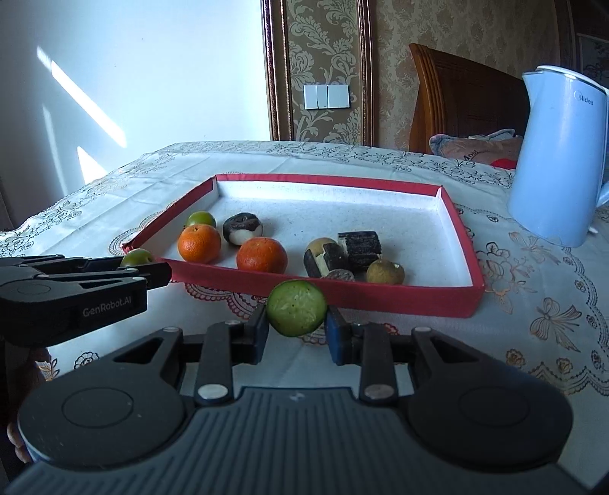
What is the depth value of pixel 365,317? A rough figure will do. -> ~0.20 metres
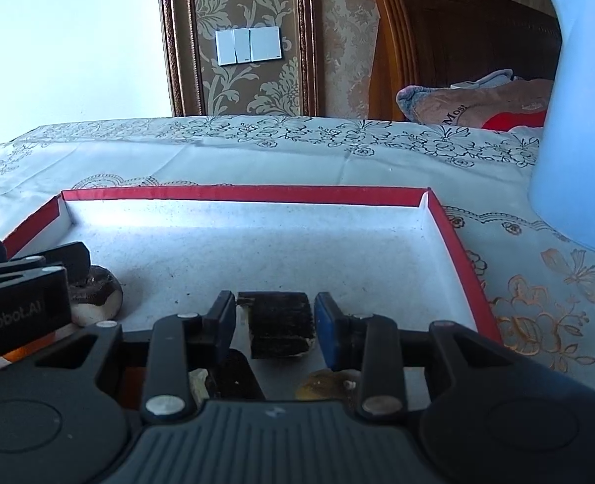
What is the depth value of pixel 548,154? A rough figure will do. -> ~0.28 metres
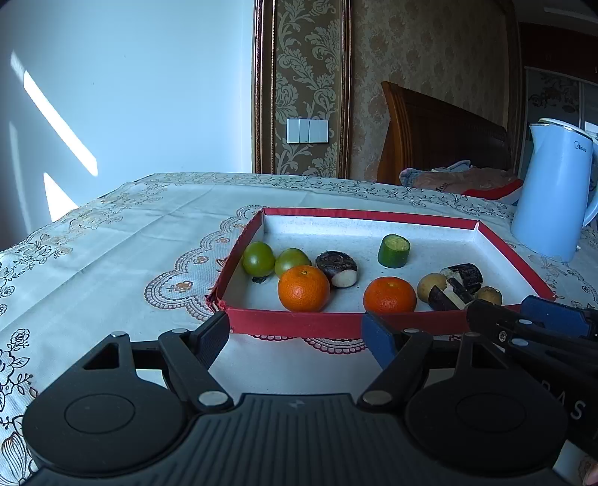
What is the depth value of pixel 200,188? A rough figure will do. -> ~0.57 metres
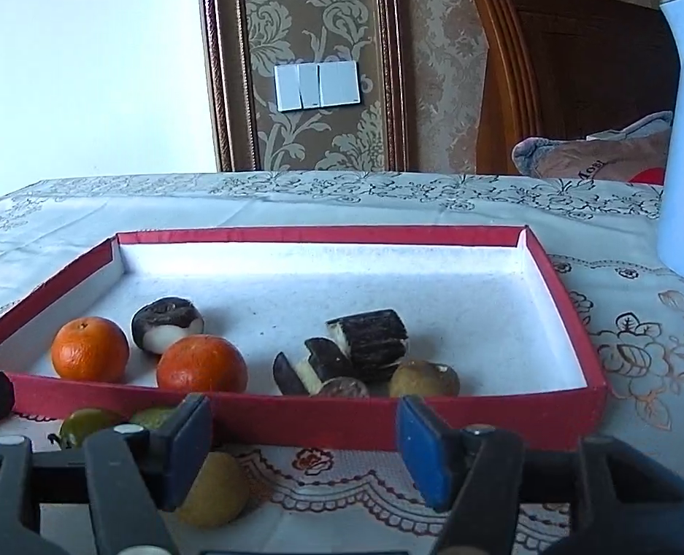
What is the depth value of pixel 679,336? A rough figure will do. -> ~0.28 metres
